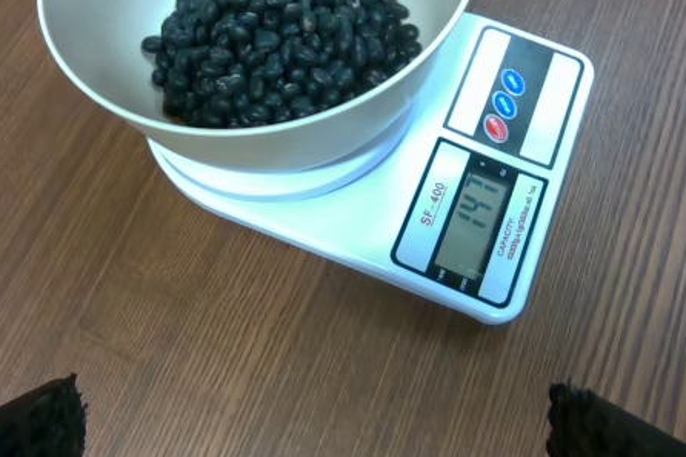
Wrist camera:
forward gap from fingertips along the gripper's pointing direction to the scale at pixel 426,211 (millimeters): 141
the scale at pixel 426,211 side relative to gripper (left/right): right
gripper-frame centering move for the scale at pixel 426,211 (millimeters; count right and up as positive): (46, -20)
